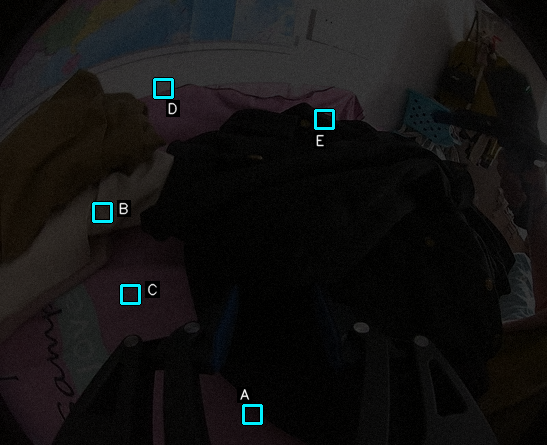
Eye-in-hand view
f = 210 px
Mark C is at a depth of 13 cm.
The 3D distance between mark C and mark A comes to 12 cm.
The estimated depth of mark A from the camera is 10 cm.
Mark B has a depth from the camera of 11 cm.
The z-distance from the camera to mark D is 26 cm.
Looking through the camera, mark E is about 29 cm away.
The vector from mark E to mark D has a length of 28 cm.
